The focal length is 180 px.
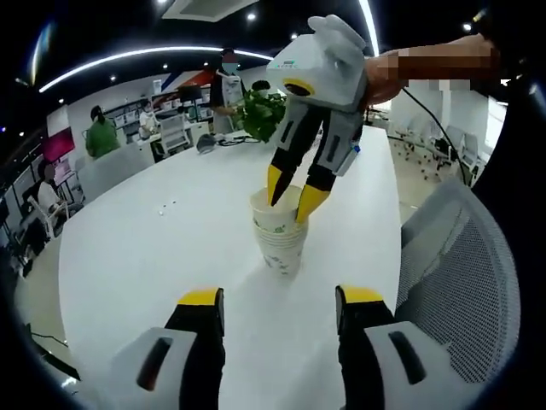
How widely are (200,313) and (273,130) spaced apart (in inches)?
32.66

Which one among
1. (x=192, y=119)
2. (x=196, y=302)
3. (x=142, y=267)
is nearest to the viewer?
(x=196, y=302)

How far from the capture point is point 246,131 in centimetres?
85.5

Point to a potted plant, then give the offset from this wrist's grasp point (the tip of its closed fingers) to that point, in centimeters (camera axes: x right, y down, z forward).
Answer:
(260, 111), offset (-6.8, -45.3, 58.0)

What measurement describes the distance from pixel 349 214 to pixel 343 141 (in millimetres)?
288

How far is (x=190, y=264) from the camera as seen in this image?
307 millimetres

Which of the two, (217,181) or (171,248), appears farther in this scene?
(217,181)

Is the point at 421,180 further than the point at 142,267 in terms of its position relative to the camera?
Yes

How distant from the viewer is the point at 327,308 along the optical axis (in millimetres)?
226

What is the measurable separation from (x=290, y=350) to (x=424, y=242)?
0.324 meters

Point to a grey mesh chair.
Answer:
(465, 273)

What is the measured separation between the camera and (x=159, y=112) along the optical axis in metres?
3.630

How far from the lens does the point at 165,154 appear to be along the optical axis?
2369 millimetres

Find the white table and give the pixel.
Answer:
(153, 248)

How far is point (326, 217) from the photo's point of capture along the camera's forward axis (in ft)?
1.340

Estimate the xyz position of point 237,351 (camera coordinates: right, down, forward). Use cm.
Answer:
(-5.2, 19.5, 17.7)

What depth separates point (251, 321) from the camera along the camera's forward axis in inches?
8.54

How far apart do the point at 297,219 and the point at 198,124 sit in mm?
3254

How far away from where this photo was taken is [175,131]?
7.793ft

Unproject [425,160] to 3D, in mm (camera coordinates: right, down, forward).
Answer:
(3421, -1027, 3014)
